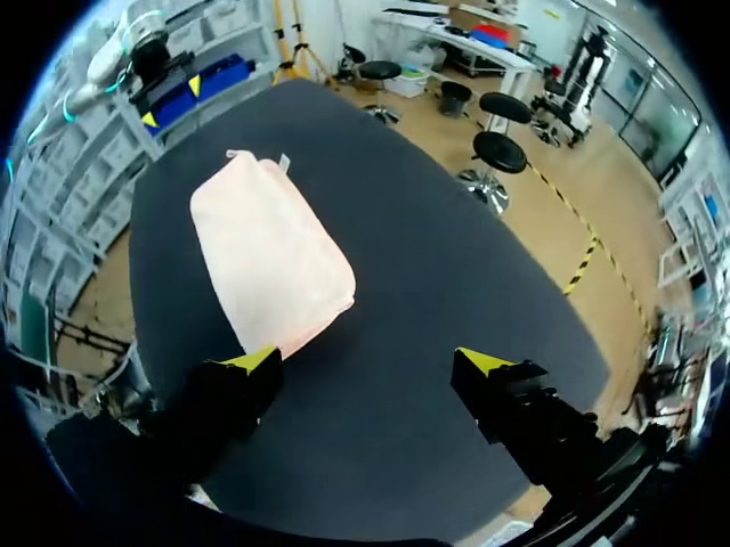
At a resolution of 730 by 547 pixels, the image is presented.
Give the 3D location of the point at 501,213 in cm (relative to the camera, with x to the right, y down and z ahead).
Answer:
(77.0, -33.3, 124.1)

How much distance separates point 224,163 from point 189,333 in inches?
15.41

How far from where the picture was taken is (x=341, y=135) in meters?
0.460

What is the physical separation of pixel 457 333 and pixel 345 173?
326mm

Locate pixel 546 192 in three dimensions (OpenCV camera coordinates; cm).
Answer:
(128.6, -57.0, 133.8)

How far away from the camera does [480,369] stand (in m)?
0.084

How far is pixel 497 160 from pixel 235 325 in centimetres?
123.4

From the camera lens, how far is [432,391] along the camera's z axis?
10.47 inches

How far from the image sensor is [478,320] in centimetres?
29.9

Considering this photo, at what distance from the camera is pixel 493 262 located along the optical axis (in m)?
0.332

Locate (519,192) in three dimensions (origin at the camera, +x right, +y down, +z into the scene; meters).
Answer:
(1.000, -0.525, 1.329)

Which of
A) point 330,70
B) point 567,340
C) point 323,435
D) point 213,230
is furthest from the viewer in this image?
point 330,70

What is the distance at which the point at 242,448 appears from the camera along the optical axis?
0.234 m

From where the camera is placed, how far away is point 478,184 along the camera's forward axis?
4.267 feet

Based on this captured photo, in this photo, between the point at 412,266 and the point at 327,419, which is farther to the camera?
the point at 412,266

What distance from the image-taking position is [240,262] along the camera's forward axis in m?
0.322

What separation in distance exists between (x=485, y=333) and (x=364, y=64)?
1765mm

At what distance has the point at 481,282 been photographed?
1.052 feet

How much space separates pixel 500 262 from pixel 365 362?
0.246 meters

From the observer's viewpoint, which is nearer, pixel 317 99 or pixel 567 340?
pixel 567 340

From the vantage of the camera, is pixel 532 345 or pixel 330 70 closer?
pixel 532 345

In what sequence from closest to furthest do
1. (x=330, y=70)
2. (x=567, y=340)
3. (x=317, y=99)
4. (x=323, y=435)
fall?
(x=323, y=435) < (x=567, y=340) < (x=317, y=99) < (x=330, y=70)

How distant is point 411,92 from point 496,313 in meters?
2.121
